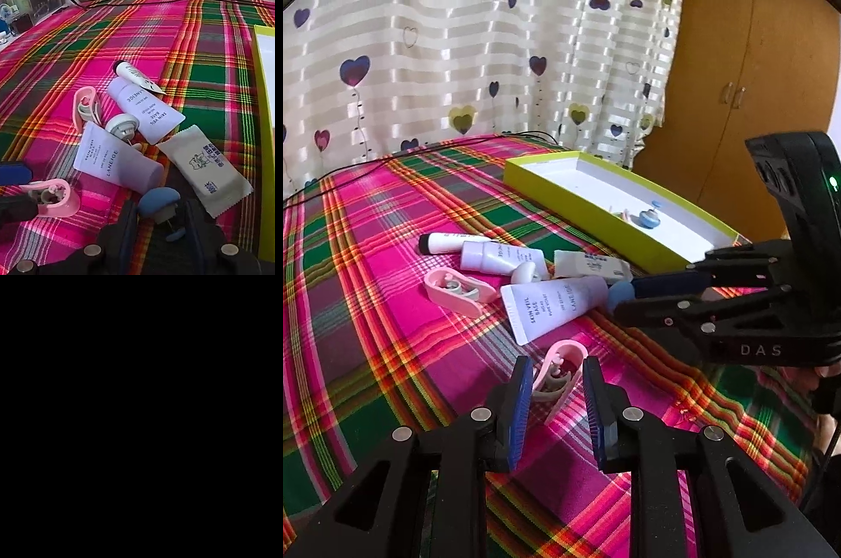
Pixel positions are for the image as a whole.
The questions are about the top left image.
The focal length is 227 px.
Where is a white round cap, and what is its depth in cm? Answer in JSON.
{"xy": [123, 124], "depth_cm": 16.0}
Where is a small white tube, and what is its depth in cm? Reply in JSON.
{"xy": [132, 72], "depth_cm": 20.7}
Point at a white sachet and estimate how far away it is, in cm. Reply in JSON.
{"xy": [207, 168], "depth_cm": 14.7}
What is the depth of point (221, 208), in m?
0.13
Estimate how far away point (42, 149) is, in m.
0.18
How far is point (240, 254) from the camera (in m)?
0.07
